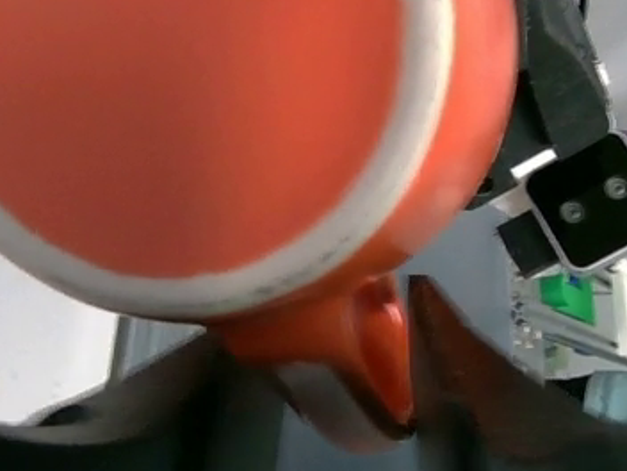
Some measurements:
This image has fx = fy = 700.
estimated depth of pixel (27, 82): 2.9 in
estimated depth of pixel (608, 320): 40.6 in
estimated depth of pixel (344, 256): 2.8 in
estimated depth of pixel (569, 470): 1.3 in
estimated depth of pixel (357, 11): 2.7 in
